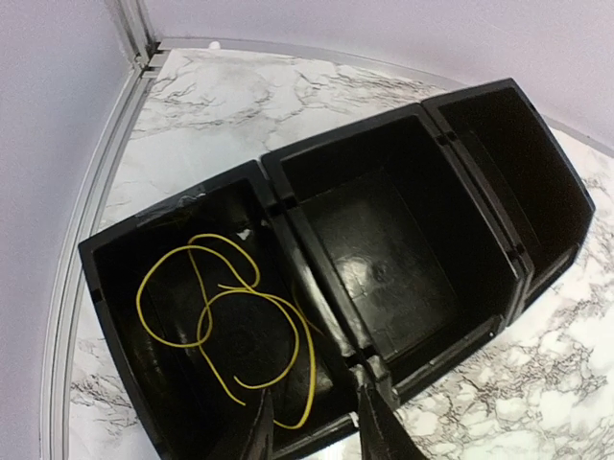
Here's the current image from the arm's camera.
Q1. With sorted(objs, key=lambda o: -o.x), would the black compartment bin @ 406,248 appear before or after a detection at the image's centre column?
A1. before

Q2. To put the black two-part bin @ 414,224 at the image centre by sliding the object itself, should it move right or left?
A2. left

